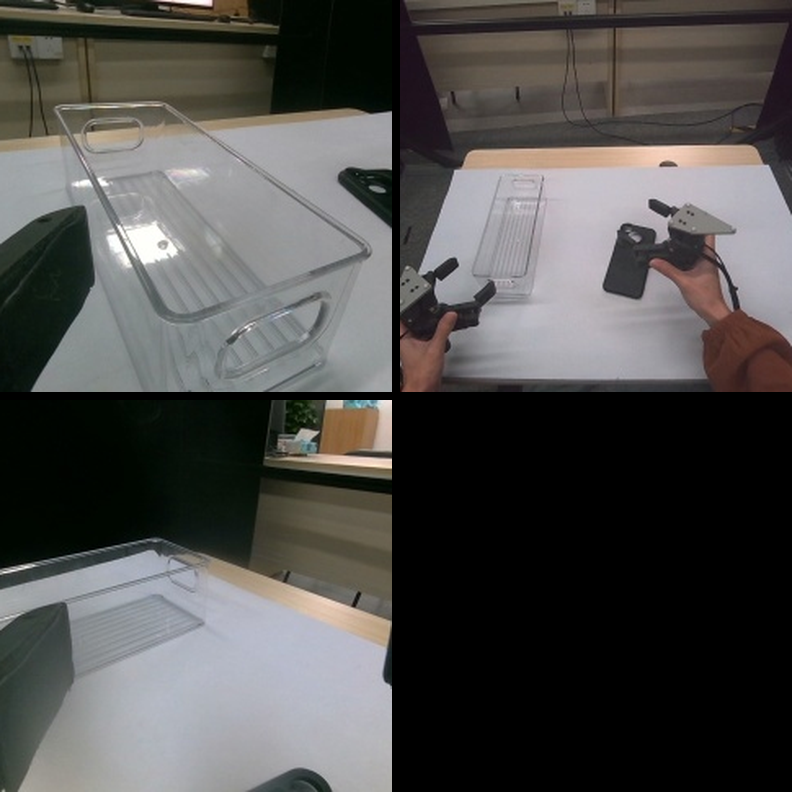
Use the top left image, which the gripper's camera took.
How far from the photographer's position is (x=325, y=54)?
4.827ft

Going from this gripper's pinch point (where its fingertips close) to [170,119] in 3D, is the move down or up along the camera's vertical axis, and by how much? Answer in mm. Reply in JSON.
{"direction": "up", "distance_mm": 76}

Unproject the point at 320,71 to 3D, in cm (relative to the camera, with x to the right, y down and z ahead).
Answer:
(55.0, -54.9, 151.4)

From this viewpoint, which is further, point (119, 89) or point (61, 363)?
point (119, 89)

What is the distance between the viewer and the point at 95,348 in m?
0.197

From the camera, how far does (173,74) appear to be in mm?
1666

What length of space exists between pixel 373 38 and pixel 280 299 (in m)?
1.395

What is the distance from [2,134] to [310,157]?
1.332 m

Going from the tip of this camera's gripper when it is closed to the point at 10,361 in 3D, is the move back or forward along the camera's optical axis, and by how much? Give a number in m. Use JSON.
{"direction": "back", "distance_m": 0.051}

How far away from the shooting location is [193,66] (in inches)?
66.91

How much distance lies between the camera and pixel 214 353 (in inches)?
5.20

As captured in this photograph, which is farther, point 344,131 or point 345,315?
point 344,131

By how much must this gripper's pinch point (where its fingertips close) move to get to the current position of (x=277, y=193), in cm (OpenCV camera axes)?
(2.8, -0.9, 9.1)

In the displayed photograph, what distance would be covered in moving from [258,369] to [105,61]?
152.7 cm

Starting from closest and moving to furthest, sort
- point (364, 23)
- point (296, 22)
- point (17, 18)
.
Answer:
point (17, 18), point (364, 23), point (296, 22)

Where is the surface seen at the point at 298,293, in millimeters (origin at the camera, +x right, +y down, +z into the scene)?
(41, 39, 138)

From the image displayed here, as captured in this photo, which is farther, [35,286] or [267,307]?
[267,307]

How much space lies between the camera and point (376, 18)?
1204 mm

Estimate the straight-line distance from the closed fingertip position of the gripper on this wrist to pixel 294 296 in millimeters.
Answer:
46

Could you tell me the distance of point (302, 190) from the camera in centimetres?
36.3

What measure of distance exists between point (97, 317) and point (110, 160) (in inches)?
6.80

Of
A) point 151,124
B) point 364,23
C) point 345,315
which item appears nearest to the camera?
point 345,315

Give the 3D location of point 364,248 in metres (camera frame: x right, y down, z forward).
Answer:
(0.075, 0.024, 0.151)

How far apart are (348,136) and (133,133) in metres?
0.346

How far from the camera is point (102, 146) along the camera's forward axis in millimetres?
343

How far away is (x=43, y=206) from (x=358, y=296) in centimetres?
25.8

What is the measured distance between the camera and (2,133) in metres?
1.414
